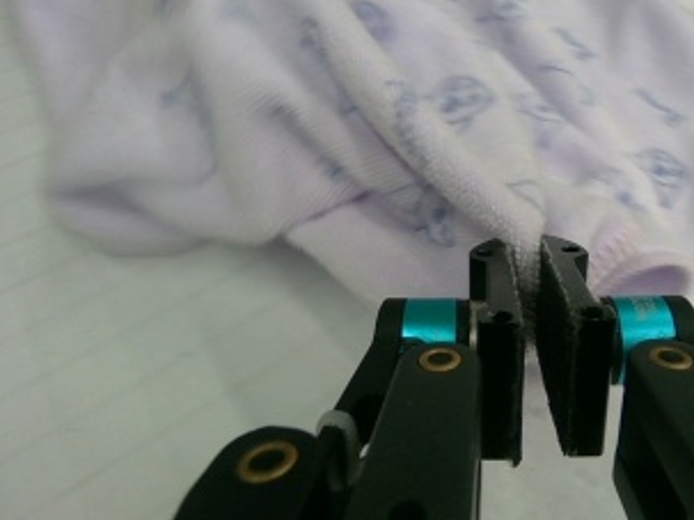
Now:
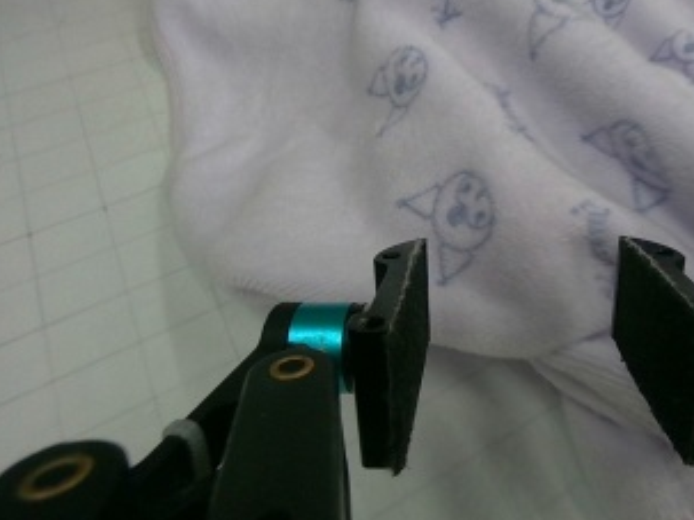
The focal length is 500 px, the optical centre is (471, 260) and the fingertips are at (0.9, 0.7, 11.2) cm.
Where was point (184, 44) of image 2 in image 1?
[41, 19]
